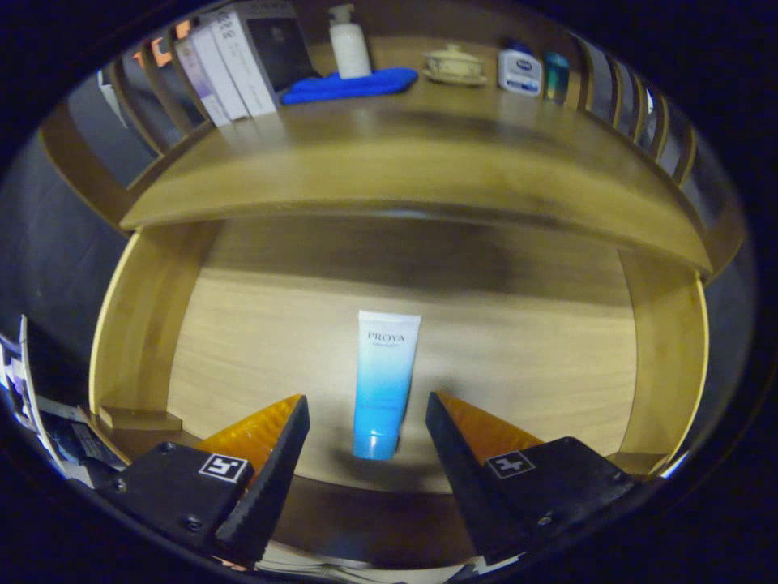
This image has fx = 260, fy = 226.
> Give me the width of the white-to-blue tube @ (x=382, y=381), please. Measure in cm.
3.9 centimeters
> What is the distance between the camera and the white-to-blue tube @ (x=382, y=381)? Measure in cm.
18.0 centimeters
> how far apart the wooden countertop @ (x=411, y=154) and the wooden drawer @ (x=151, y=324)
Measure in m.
0.278 meters
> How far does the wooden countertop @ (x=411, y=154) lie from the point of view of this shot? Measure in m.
0.119 meters
